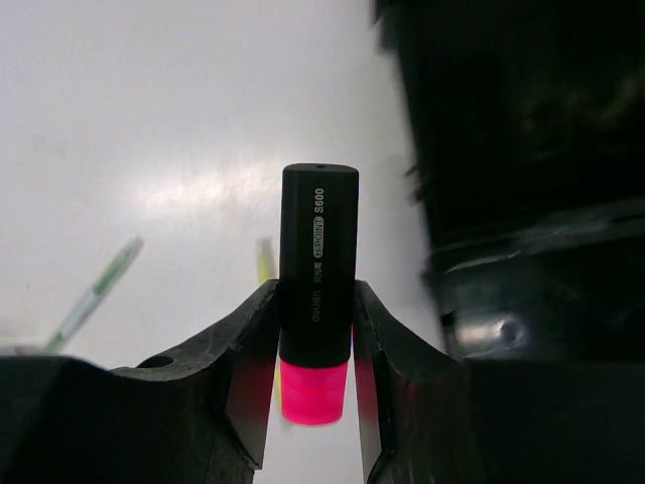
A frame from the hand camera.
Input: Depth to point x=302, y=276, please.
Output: approximately 13.2 centimetres
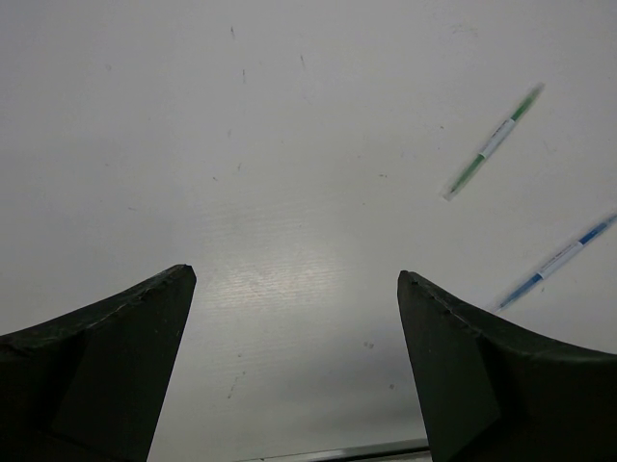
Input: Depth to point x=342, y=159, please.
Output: approximately 37.3 centimetres
